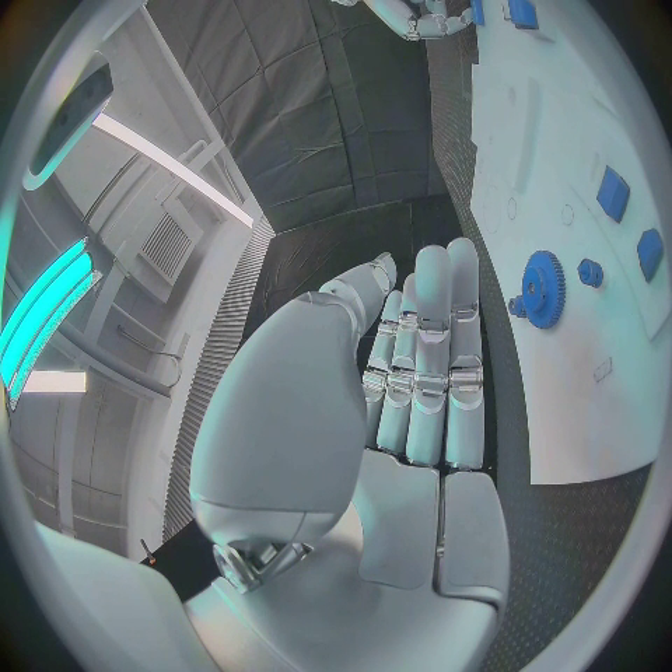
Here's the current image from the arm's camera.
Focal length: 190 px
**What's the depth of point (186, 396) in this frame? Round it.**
Around 109 centimeters.

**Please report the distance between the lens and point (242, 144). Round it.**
Around 94 centimeters.

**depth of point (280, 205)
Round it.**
Around 127 centimeters.

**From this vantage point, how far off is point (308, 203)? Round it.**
Around 123 centimeters.

